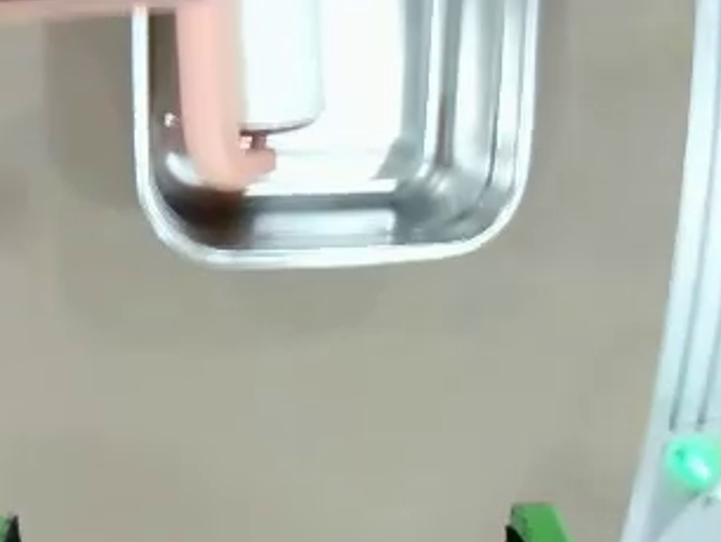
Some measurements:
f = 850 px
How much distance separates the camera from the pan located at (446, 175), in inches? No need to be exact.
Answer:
The camera is 12 in from the pan located at (446, 175).
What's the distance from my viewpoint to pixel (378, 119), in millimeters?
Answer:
317 mm from the camera.
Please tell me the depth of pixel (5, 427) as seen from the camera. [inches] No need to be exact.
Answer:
I'd say 12 in.
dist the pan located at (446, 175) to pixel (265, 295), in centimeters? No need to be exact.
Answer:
The distance is about 8 cm.
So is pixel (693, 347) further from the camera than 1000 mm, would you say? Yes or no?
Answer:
No
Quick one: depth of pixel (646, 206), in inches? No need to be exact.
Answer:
It's 14 in away.
